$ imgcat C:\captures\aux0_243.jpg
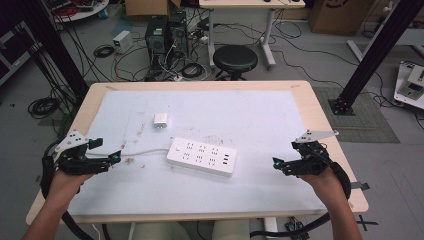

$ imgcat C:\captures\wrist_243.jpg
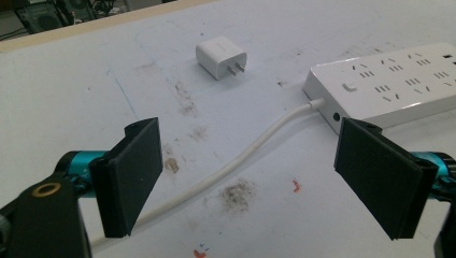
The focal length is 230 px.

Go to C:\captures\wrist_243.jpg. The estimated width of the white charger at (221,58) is five centimetres.
